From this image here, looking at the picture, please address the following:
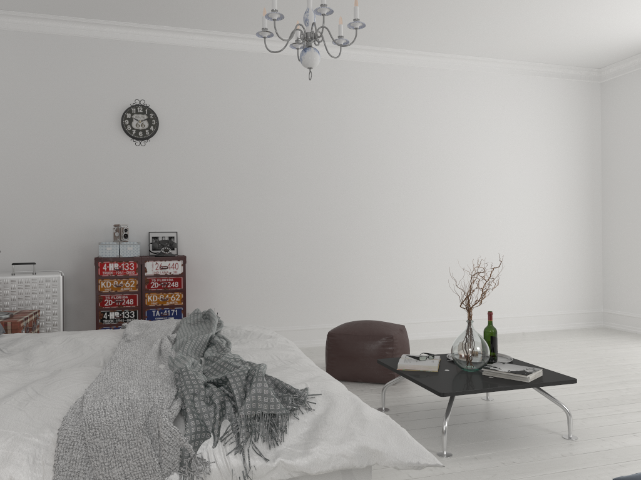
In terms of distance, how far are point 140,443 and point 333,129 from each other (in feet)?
14.4

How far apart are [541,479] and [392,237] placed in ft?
11.6

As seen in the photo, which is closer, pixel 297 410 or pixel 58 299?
pixel 297 410

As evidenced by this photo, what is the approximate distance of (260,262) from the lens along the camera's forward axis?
5390mm

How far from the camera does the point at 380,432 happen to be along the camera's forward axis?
1876 millimetres

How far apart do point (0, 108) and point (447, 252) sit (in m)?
4.47

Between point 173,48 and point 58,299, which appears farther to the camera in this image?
point 173,48

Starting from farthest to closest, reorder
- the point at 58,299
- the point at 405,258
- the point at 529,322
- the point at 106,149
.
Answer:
the point at 529,322, the point at 405,258, the point at 106,149, the point at 58,299

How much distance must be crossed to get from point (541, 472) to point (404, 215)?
141 inches

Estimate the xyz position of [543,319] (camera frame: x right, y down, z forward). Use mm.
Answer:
(2536, 902, 6326)

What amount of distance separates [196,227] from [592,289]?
4617 mm

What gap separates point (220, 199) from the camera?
5.28 meters

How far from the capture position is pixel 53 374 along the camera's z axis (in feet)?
7.31

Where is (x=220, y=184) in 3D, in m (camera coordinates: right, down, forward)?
(-0.96, -0.53, 5.28)

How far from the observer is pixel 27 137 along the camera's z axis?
4.80m

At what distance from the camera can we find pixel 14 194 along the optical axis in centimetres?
477

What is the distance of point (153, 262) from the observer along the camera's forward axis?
4.83m

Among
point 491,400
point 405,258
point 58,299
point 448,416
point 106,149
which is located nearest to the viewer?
point 448,416

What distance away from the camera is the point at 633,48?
19.0 feet

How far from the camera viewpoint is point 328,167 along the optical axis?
18.4ft

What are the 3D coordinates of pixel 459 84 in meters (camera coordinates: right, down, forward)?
(1.51, -1.69, 6.03)

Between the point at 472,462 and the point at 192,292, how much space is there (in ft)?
10.7
